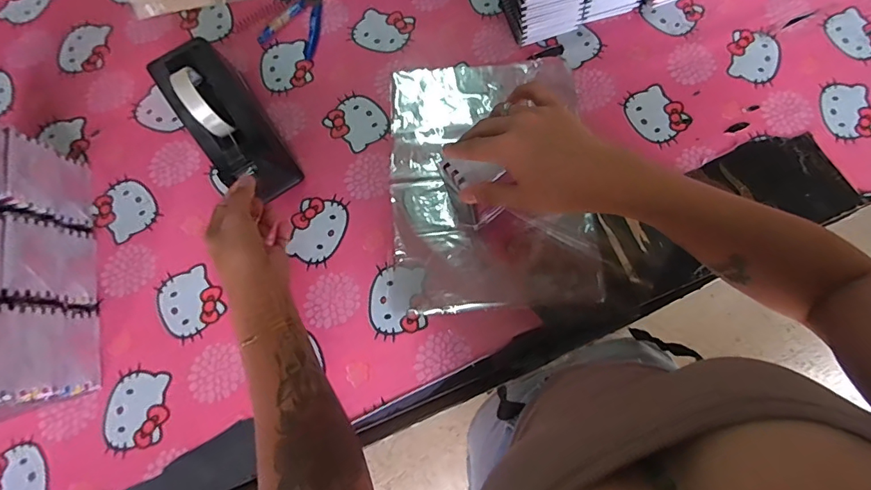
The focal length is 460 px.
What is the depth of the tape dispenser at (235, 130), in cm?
56.9
